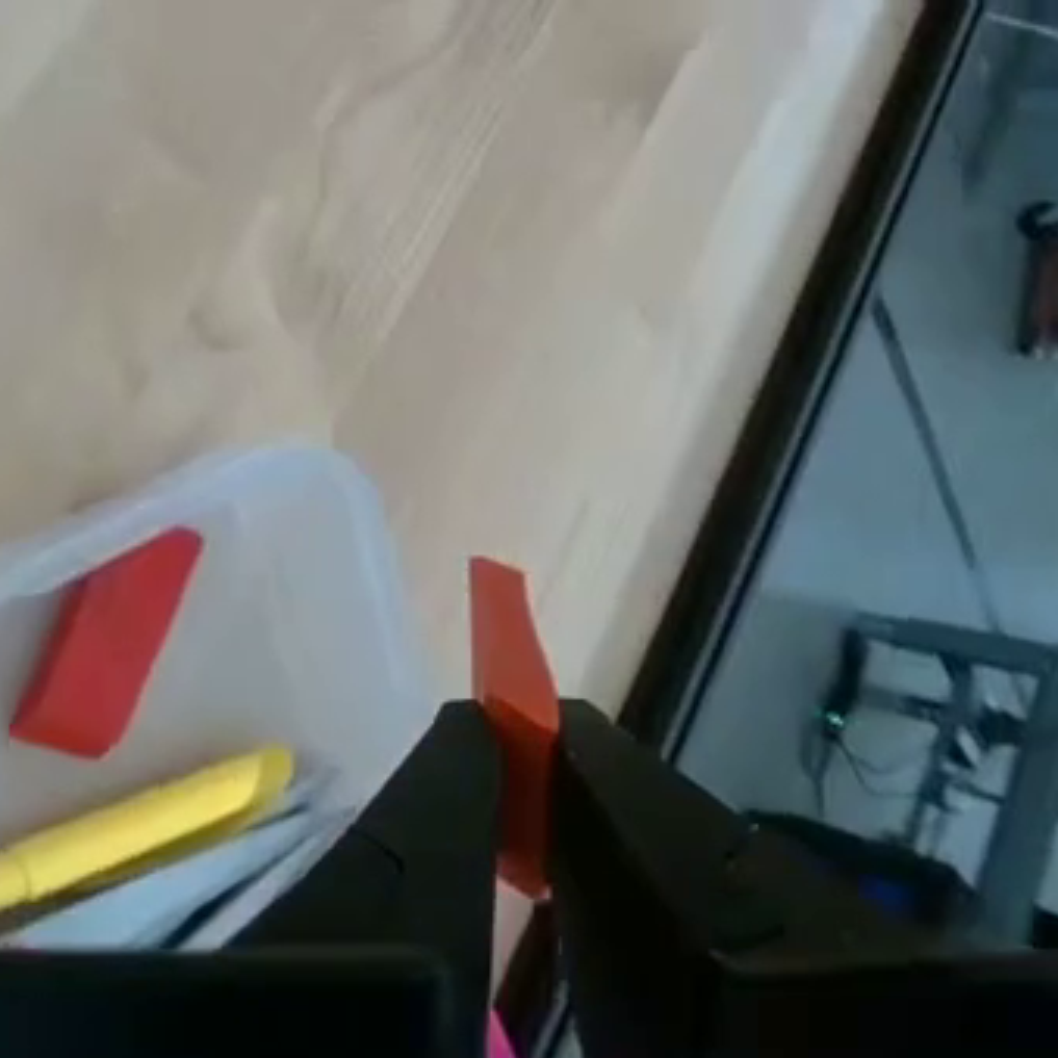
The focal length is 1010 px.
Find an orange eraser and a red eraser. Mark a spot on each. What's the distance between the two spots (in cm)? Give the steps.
Orange eraser: at (516, 697), depth: about 10.1 cm
Red eraser: at (120, 607), depth: about 19.7 cm
Difference in the image plane: about 6.8 cm
Depth difference = 19.7 - 10.1 = 9.6 cm
Total distance = sqrt(difference in the image plane^2 + depth difference^2) = sqrt(6.8^2 + 9.6^2) = 11.8 cm
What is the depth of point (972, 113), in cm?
263.3
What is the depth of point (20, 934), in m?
0.183
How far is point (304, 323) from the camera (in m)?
0.228
